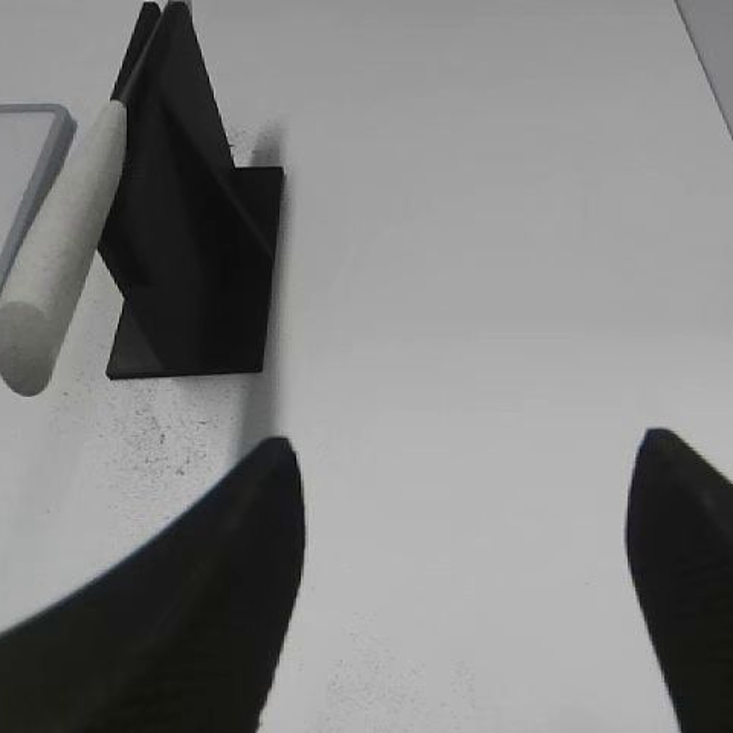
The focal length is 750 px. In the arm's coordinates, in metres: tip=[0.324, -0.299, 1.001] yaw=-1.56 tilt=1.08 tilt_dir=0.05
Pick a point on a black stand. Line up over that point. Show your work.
Black stand: at (188, 243)
Spot straight below the gripper: below the picture
Gap right in the picture ≈ -0.146 m
Gap up in the picture ≈ 0.213 m
Picture right, in the arm's axes = (cos(yaw), sin(yaw)) = (cos(-1.56), sin(-1.56)) = (0.011, -1.000)
Picture up, in the arm's axes = (-sin(yaw), cos(yaw)) = (1.000, 0.011)
Move = gap right × picture right + gap up × picture up = -0.146 × (0.011, -1.000) + 0.213 × (1.000, 0.011) = (0.211, 0.148) m
Target = tip + move = (0.324, -0.299) + (0.211, 0.148) = (0.535, -0.151) m
Distance to move = √(0.211² + 0.148²) = 0.258 m
Lined up to begin with (within 0.02 m)? 0.258 ≥ 0.02, so no
